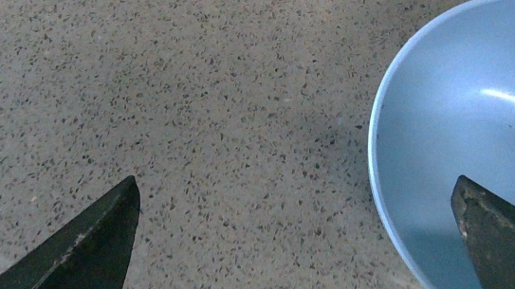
depth reading for the bowl @ [468, 99]: 188 millimetres
lateral correction for the bowl @ [468, 99]: right
